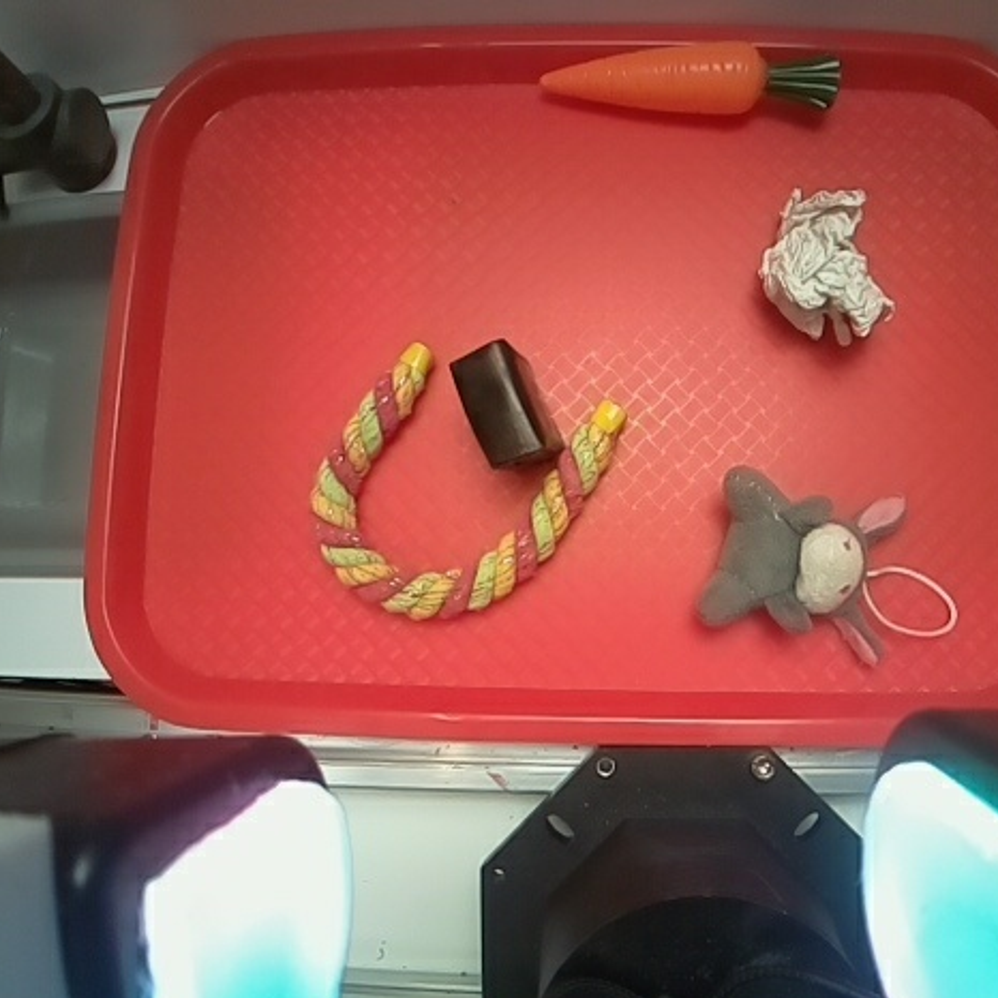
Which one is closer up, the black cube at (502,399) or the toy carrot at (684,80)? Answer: the black cube
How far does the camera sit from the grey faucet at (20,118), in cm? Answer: about 27.0 centimeters
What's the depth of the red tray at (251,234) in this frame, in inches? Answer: about 11.8 inches
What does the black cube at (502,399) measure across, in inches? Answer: about 1.0 inches
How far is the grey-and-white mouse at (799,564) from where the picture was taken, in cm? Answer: about 25.2 centimeters
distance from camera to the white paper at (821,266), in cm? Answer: about 26.1 centimeters
